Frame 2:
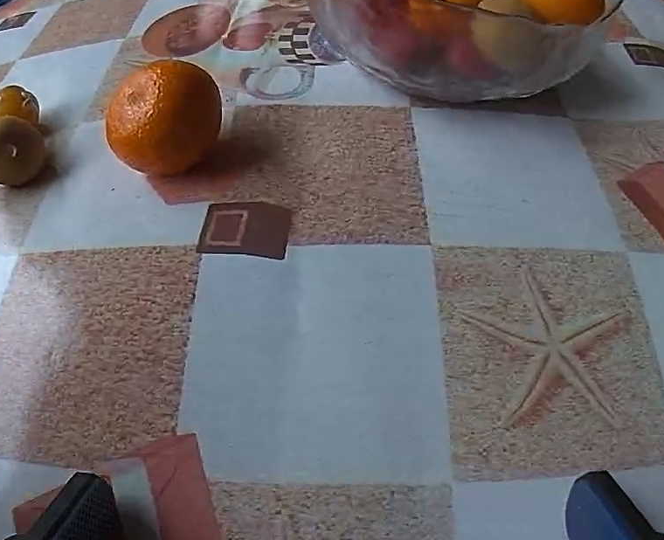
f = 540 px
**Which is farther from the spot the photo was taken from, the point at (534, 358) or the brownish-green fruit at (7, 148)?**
the brownish-green fruit at (7, 148)

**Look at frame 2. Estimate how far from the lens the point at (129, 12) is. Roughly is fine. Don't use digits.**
twenty-five centimetres

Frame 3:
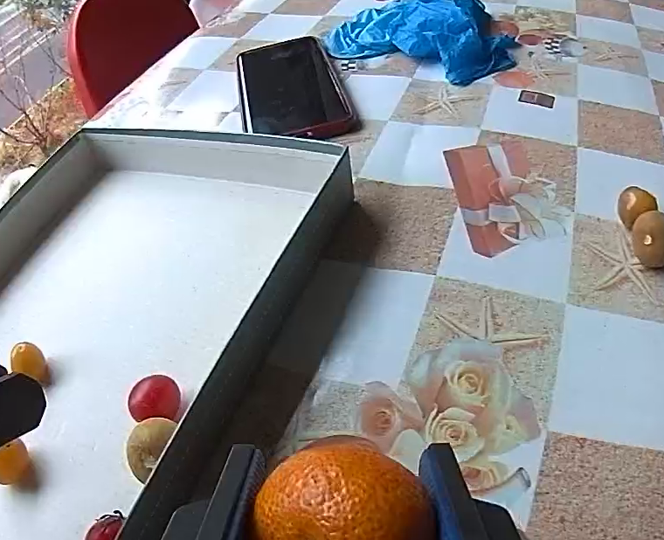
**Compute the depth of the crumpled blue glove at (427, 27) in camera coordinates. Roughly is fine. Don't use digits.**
forty centimetres

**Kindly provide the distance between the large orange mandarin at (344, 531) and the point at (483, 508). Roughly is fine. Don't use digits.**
three centimetres

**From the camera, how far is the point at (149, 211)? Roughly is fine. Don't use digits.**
thirty-two centimetres

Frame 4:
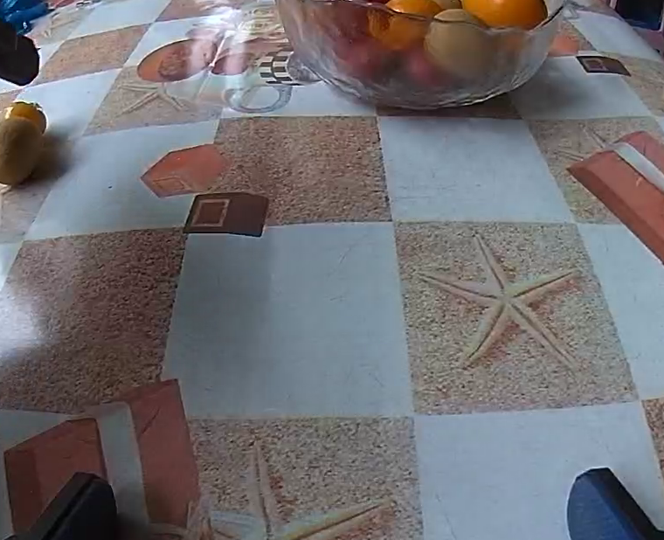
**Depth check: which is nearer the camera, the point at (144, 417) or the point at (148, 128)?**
the point at (144, 417)

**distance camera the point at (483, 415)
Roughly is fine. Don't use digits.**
twelve centimetres

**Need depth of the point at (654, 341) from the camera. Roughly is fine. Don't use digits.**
thirteen centimetres

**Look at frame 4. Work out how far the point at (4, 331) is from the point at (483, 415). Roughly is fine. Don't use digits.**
fourteen centimetres

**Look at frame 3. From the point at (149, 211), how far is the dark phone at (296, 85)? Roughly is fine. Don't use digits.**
fifteen centimetres

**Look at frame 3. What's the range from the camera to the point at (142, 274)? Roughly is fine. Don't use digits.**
twenty-eight centimetres

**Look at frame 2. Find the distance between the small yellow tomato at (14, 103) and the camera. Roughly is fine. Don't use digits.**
eighteen centimetres

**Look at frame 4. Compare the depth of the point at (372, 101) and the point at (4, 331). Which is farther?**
the point at (372, 101)

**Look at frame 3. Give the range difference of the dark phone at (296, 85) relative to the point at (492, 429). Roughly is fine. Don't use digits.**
twenty centimetres

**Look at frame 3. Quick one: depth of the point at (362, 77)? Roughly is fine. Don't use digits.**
forty-one centimetres

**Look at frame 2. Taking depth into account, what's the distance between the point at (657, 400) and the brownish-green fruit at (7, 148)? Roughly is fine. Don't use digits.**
twenty-one centimetres

